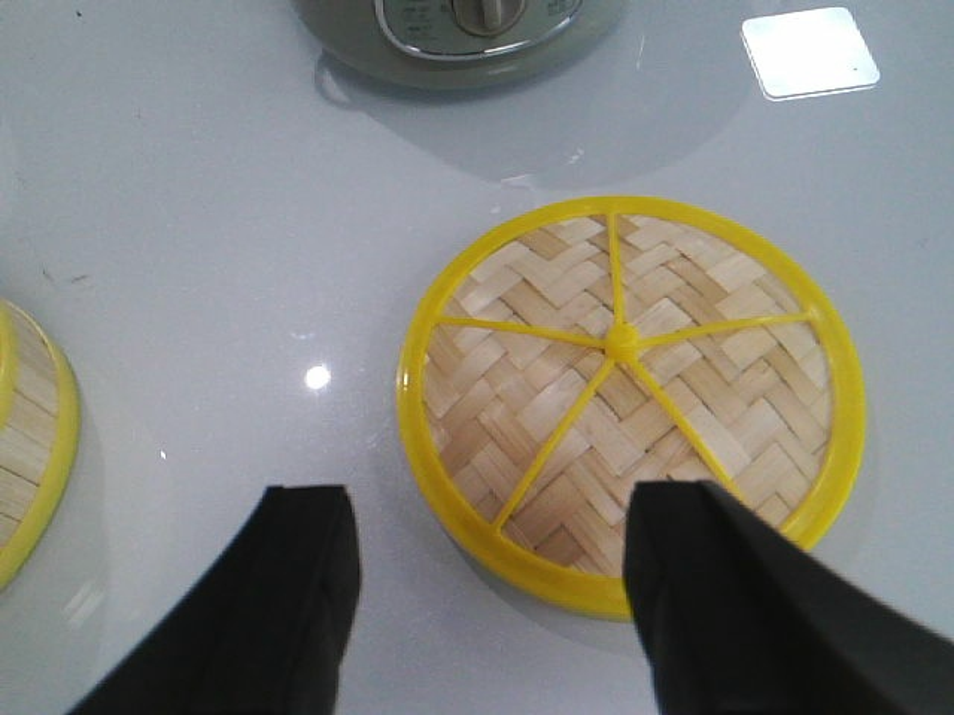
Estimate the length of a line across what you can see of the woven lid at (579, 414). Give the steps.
Physical size ~ 21.6 cm
Edge pixels: (418, 477), (836, 314)
Apparent size = sqrt((836 - 418)**2 + (477 - 314)**2) = 449 px
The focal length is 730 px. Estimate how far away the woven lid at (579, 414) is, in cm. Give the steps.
Depth = focal length * physical size / apparent size = 730 * 21.6 / 449 = 35.1 cm
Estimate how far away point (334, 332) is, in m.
0.41
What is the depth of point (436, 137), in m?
0.47
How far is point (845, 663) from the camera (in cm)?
6.5
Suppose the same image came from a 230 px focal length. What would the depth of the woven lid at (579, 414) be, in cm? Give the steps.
Depth = focal length * physical size / apparent size = 230 * 21.6 / 449 = 11.1 cm
